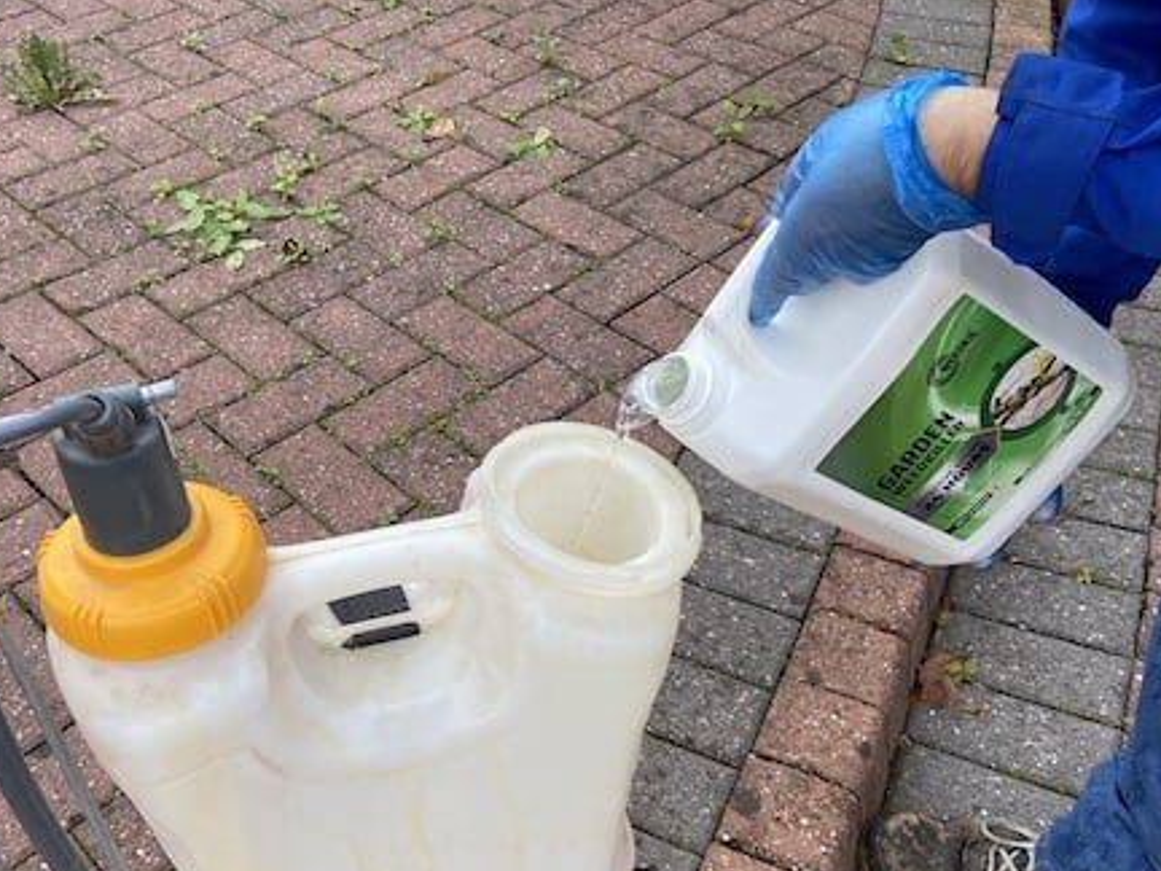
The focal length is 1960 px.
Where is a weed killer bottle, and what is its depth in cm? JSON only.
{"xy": [901, 399], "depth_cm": 121.5}
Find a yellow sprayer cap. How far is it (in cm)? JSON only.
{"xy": [154, 584], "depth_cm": 99.9}
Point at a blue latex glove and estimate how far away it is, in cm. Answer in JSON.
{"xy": [858, 200], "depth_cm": 108.1}
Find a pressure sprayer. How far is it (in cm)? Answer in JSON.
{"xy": [372, 708], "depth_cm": 111.9}
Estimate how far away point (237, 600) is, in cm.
101.3
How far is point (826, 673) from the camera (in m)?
1.53
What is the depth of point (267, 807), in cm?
110.9
